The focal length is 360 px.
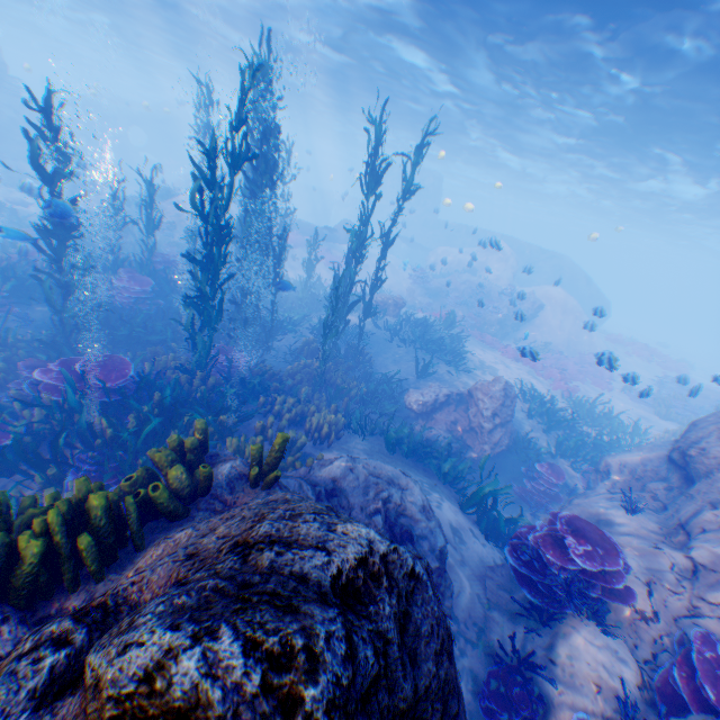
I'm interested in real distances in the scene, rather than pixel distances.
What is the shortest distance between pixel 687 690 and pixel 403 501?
3902 millimetres

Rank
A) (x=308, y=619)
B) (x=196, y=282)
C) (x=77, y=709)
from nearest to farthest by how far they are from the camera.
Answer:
(x=308, y=619) → (x=77, y=709) → (x=196, y=282)

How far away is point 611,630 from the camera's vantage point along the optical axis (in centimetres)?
525

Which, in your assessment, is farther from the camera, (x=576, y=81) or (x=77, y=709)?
(x=576, y=81)

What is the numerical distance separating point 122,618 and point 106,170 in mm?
46352

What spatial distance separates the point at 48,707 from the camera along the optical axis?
3.66ft

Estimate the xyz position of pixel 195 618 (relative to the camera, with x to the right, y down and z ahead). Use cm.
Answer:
(-43, 68, 94)

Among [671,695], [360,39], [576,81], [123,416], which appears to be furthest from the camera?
[360,39]

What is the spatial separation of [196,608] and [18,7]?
5170 centimetres

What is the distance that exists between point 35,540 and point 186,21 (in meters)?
30.7

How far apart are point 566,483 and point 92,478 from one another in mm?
12374

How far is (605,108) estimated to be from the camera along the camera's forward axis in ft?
55.3

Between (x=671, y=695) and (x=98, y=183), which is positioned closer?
(x=671, y=695)

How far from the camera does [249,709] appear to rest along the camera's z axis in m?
0.76

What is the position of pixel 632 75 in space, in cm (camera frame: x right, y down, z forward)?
(1027, -1069, 1355)

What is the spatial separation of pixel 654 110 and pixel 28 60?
10255cm

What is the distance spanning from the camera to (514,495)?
10.6m

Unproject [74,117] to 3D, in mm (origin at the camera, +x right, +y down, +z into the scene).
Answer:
(-27231, -23149, 34375)

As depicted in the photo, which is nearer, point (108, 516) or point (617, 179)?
point (108, 516)

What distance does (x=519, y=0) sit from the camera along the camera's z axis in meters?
11.3

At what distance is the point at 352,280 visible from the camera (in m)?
11.2

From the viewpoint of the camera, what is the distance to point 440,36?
48.8 feet

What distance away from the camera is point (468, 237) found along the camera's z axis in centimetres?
3806
